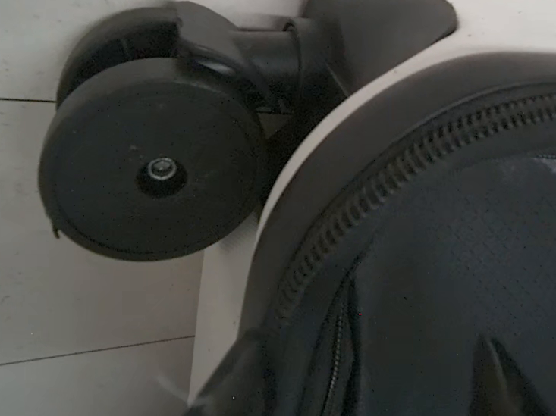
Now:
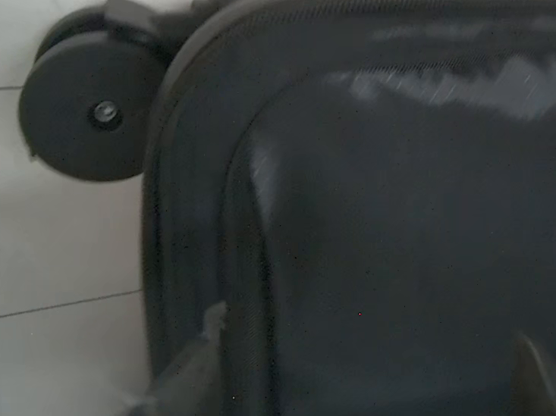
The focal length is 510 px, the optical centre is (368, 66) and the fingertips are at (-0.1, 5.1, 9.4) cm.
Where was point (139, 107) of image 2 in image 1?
[211, 167]
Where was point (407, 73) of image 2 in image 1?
out of view
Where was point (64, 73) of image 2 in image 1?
[118, 111]
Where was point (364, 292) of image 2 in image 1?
[453, 410]
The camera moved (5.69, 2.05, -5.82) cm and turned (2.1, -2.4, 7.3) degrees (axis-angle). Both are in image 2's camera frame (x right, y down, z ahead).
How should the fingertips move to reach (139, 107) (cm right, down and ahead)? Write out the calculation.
In image 1: (211, 167)
Lens distortion: small
With the camera's turn undone = (211, 167) rotated by (-2.1, 2.4, -7.3) degrees = (248, 203)
Shift in x = 248 - 139 = 109 px
Pixels from centre = 248 - 368 = -120 px
Depth = (focal length * move right - pixels from centre * move ahead) / shift = (510 * 5.69 - (-120) * (-5.82)) / 109 = (2901.9 - 698.4) / 109 = 2203.5 / 109 = 20.2 cm
Right of the camera = (x - centre x) * depth / focal length = (139 - 368) * 20.2 / 510 = -9.1 cm
Down from the camera = (y - centre y) * depth / focal length = (107 - 66) * 20.2 / 510 = 1.6 cm
From the fingertips = (right, down, depth) - fingertips = (-9.1, 1.6, 20.2) - (-0.1, 5.1, 9.4) = (-9.0, -3.5, 10.8) cm
Would the fingertips close on that exact spot? no
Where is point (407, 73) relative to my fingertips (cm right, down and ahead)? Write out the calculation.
In image 1: out of view, so can't triangulate
Depth by eye ≈ 20.9 cm
Right of the camera = (x - centre x) * depth / focal length = (407 - 368) * 20.9 / 510 = 1.6 cm
Down from the camera = (y - centre y) * depth / focal length = (73 - 66) * 20.9 / 510 = 0.3 cm
From the fingertips = (right, down, depth) - fingertips = (1.6, 0.3, 20.9) - (-0.1, 5.1, 9.4) = (1.7, -4.8, 11.5) cm
Would the fingertips close on that exact spot? no
